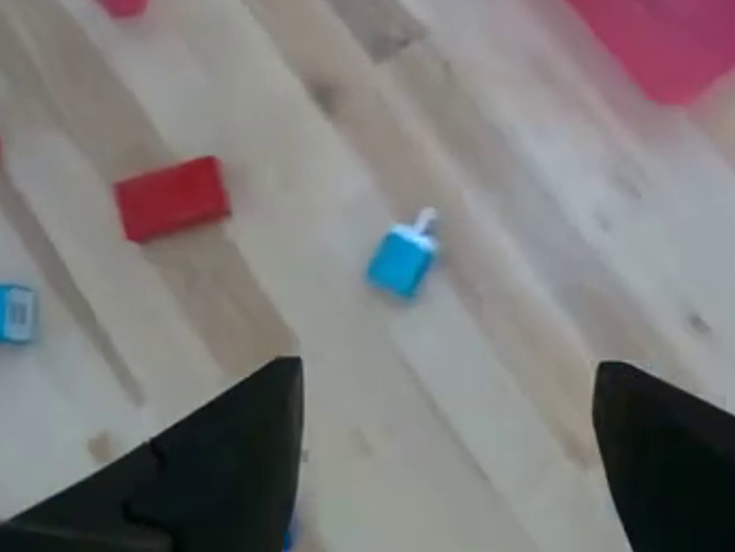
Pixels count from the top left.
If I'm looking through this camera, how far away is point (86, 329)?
40.9 cm.
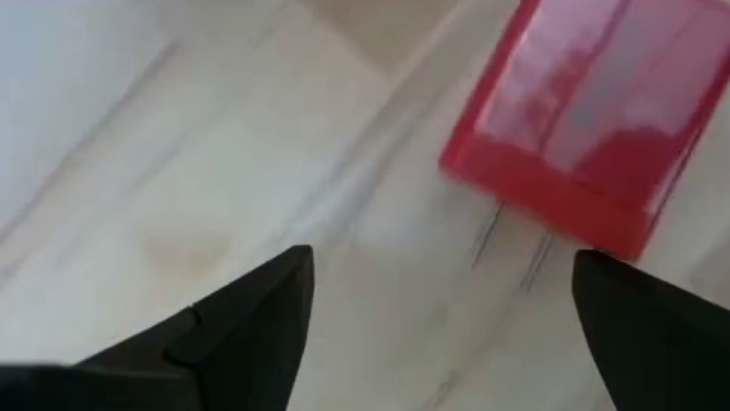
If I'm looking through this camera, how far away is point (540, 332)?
12.5 cm.
